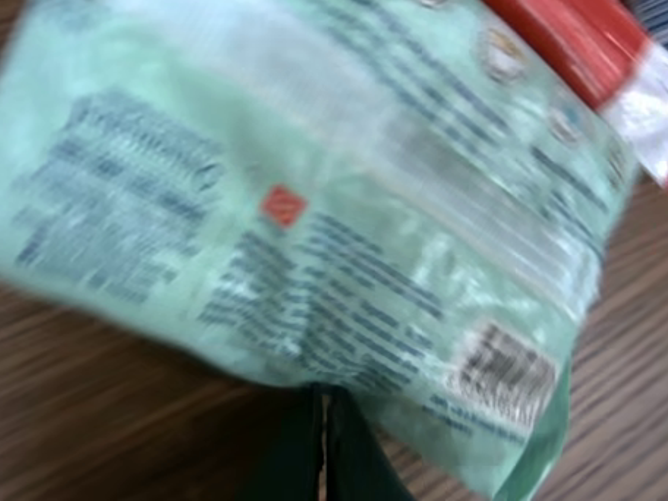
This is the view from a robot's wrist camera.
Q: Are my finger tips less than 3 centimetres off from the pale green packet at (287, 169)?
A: no
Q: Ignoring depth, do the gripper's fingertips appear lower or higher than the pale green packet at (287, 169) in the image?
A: lower
